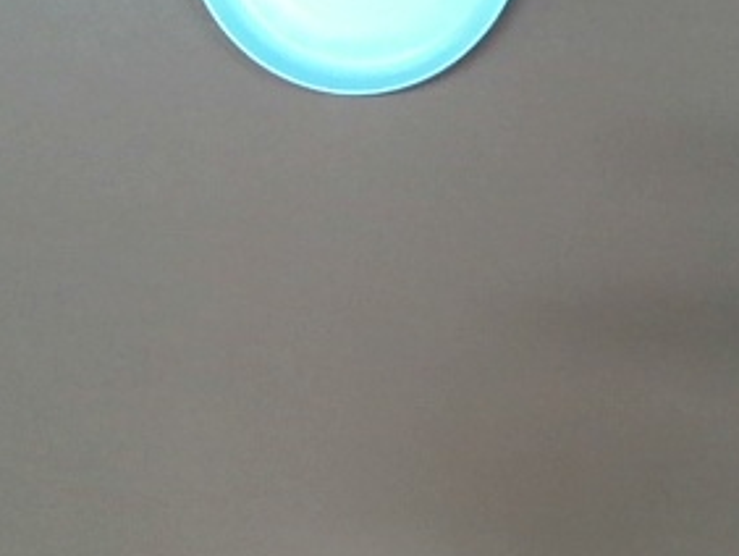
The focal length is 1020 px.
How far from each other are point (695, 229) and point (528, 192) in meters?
0.099

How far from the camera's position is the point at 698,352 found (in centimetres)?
59.1

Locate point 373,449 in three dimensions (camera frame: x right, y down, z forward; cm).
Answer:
(0.3, 10.5, 62.9)

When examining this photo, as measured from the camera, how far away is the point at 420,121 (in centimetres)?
57.8

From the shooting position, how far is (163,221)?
23.99 inches

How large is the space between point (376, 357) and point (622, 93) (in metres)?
0.212

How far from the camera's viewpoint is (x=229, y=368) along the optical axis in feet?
2.056

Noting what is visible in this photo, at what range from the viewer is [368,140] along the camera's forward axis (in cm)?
58.4

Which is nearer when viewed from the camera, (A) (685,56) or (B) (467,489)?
(A) (685,56)

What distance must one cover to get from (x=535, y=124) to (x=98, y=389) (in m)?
0.311

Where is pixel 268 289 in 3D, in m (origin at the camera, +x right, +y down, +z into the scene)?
(-0.059, 0.007, 0.612)

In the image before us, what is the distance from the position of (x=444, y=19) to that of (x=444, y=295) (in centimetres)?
15.9

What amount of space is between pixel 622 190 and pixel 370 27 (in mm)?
169

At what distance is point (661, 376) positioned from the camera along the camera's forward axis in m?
0.597

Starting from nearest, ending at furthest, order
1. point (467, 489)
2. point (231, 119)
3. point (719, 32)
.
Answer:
point (719, 32) < point (231, 119) < point (467, 489)

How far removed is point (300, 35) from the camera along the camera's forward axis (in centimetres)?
56.6

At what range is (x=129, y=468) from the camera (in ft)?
2.134

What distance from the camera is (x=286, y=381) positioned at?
2.050 ft

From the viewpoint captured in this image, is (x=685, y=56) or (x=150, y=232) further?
(x=150, y=232)

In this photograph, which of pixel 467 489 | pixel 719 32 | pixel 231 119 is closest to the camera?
pixel 719 32

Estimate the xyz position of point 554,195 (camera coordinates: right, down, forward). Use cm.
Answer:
(10.7, -4.8, 57.9)

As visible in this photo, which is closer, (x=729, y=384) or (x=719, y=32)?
(x=719, y=32)

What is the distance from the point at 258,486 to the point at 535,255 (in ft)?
0.741
